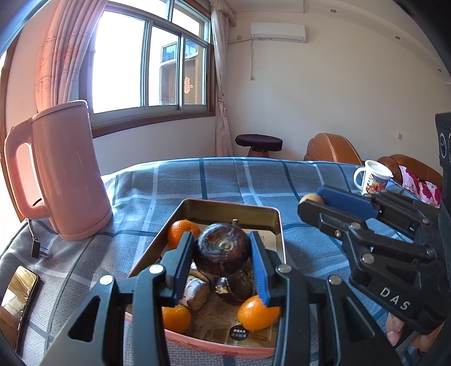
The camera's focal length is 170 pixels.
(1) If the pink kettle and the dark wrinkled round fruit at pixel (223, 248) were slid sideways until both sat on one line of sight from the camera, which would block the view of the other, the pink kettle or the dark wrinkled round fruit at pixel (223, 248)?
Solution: the dark wrinkled round fruit
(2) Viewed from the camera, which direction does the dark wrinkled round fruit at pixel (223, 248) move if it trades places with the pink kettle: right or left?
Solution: left
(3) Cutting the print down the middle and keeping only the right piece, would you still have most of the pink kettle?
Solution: no
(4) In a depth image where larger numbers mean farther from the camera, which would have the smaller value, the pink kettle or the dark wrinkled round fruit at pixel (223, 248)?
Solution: the dark wrinkled round fruit
